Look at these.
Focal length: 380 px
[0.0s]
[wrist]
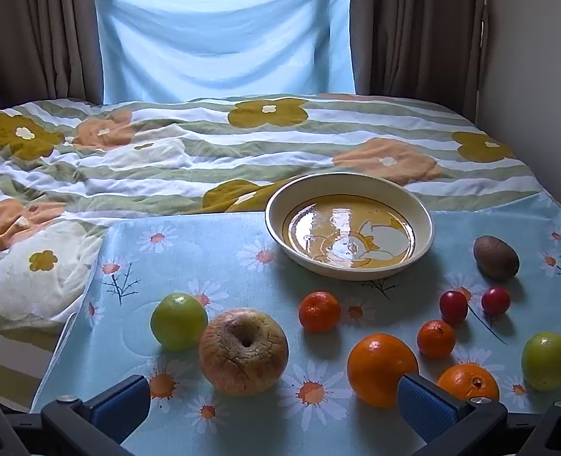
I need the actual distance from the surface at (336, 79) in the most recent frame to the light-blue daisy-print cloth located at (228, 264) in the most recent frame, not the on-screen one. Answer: It comes to 57.9 inches.
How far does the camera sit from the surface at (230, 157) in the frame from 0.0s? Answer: That's 41.1 inches.
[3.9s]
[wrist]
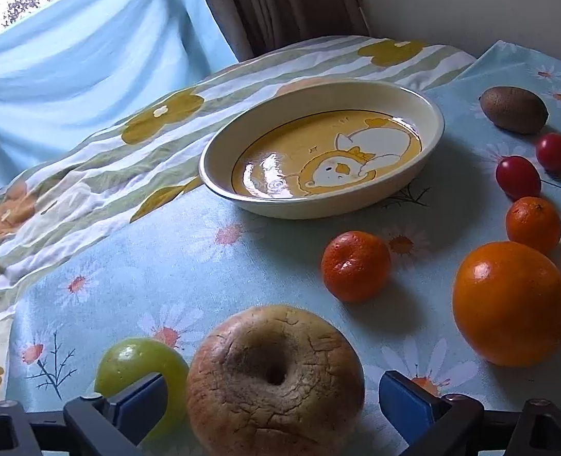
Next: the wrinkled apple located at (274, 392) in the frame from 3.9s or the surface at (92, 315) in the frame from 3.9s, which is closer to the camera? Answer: The wrinkled apple located at (274, 392) in the frame from 3.9s is nearer.
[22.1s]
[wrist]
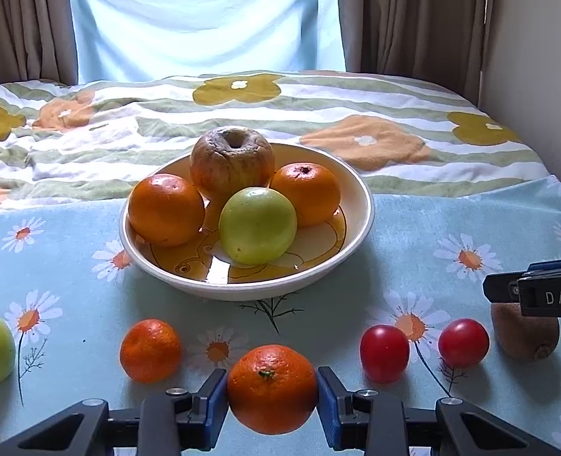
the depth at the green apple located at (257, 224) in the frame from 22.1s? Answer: It's roughly 10.0 inches from the lens.
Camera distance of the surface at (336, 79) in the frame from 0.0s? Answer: The depth is 65.7 inches.
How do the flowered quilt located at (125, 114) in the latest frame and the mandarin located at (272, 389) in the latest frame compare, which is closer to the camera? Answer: Closer: the mandarin
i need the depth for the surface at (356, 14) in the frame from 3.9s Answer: That's 54.0 inches.
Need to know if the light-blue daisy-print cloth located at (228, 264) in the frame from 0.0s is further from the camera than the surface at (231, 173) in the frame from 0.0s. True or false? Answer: false
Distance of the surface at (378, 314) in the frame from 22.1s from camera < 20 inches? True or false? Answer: true
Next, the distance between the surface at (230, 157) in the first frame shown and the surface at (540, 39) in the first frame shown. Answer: roughly 43.7 inches
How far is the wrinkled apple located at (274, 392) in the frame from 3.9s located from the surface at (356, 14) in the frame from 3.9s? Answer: Approximately 62.7 inches.
